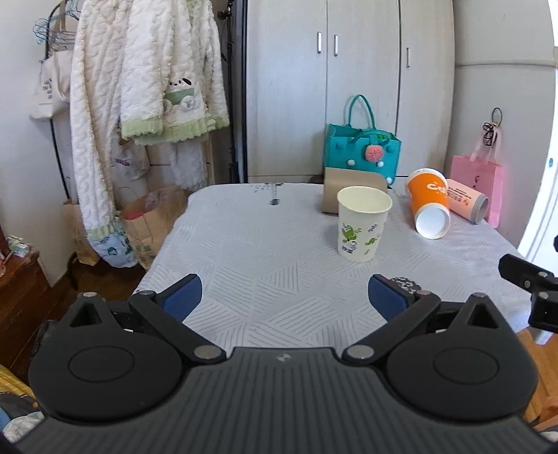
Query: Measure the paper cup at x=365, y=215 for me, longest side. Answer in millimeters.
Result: 96 mm
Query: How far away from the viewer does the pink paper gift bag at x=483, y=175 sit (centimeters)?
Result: 82.1 cm
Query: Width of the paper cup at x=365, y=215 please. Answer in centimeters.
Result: 5.4 cm
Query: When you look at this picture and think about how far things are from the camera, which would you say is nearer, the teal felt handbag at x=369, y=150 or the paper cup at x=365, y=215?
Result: the paper cup
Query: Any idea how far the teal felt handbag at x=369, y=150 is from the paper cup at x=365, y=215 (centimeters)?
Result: 70.4 cm
